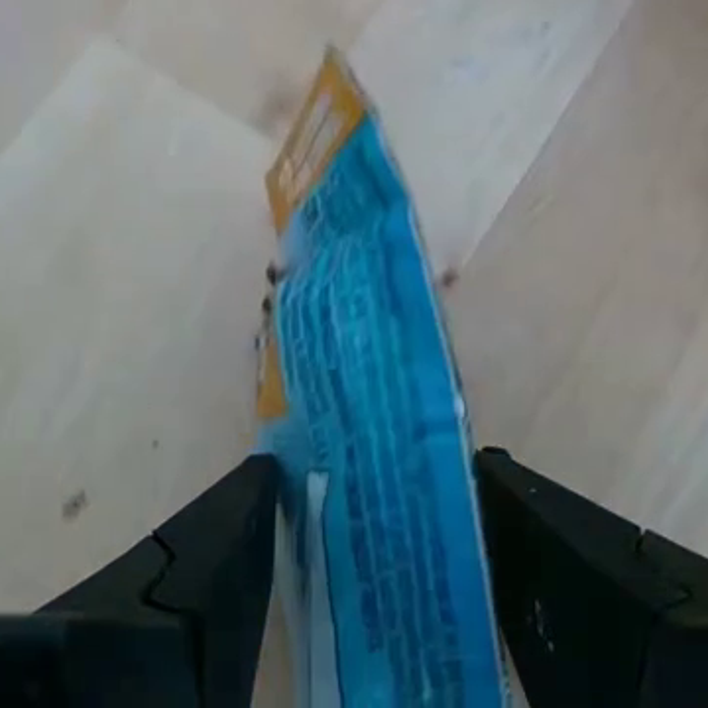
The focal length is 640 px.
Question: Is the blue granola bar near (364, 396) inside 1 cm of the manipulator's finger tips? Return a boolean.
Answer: False

